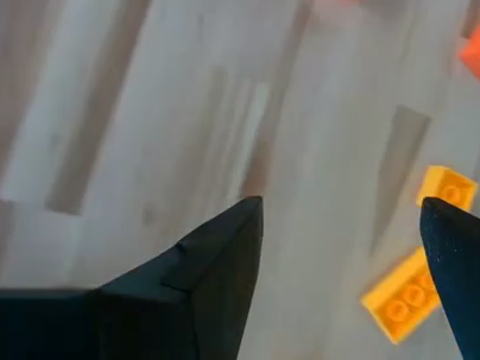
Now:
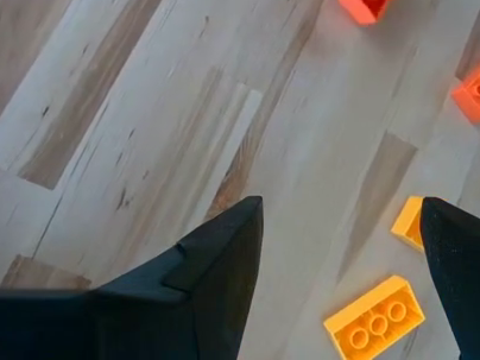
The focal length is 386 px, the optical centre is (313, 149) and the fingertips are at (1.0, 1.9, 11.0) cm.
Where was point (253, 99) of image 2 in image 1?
[260, 94]
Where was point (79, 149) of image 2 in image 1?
[95, 172]
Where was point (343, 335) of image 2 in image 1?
[382, 310]
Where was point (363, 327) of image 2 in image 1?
[400, 300]
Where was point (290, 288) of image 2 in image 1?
[324, 272]
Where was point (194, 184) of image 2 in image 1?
[215, 189]
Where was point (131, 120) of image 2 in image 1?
[142, 135]
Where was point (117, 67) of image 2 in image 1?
[118, 82]
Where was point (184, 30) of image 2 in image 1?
[181, 34]
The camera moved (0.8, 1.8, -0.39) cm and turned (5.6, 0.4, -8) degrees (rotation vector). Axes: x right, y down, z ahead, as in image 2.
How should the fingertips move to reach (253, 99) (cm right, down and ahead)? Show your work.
In image 1: (260, 94)
Lens distortion: small
Without the rotation = (260, 94) rotated by (-5.6, -0.4, 8) degrees = (263, 125)
Disparity in y = 125 - 99 = 26 px
Pixels from centre = 125 - 149 = -24 px
Depth = (focal length × move down - pixels from centre × move ahead) / disparity = (386 × 1.8 - (-24) × (-0.39)) / 26 = (694.8 - 9.36) / 26 = 685.44 / 26 = 26.4 cm
Right of the camera = (x - centre x) × depth / focal length = (253 - 313) × 26.4 / 386 = -4.1 cm
Down from the camera = (y - centre y) × depth / focal length = (99 - 149) × 26.4 / 386 = -3.4 cm
Offset = (right, down, depth) - fingertips = (-4.1, -3.4, 26.4) - (1.0, 1.9, 11.0) = (-5.1, -5.3, 15.4) cm
Between the fingers? no
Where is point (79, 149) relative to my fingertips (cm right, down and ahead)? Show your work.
In image 1: (95, 172)
Lens distortion: small
Without the rotation = (95, 172) rotated by (-5.6, -0.4, 8) degrees = (86, 179)
Disparity in y = 179 - 149 = 30 px
Pixels from centre = 179 - 149 = 30 px
Depth = (focal length × move down - pixels from centre × move ahead) / disparity = (386 × 1.8 - 30 × (-0.39)) / 30 = (694.8 - (-11.7)) / 30 = 706.5 / 30 = 23.6 cm
Right of the camera ≈ -14.5 cm
Down from the camera ≈ 0.0 cm
Offset = (right, down, depth) - fingertips = (-14.5, 0.0, 23.6) - (1.0, 1.9, 11.0) = (-15.5, -1.9, 12.6) cm
Between the fingers? no
